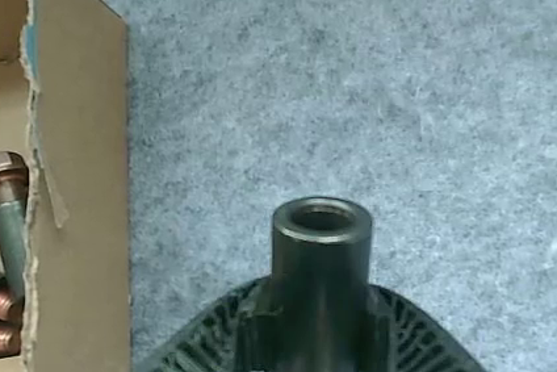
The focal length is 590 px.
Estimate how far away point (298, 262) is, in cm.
10.2
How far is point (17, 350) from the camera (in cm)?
20.6
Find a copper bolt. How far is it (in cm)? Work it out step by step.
Position in the image: (0, 178)
Endpoints: (0, 151), (0, 203)
Size in the image = 203 - 151 = 52 px
True size ≈ 1.8 cm
Distance from the camera = focal length * true size / size in the image = 590 * 1.8 / 52 = 20.4 cm
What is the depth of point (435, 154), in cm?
19.0
